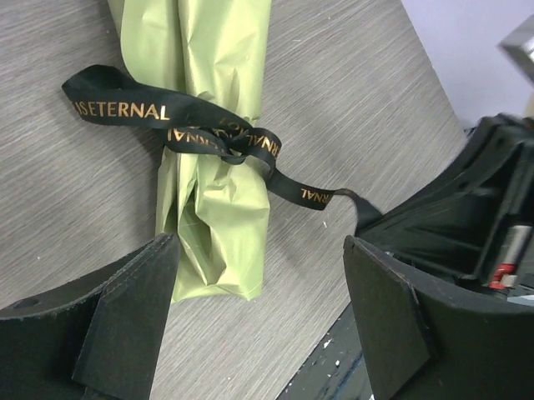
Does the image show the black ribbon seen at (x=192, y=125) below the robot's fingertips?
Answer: No
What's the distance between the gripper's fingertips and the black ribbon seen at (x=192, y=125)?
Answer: Around 13.5 cm
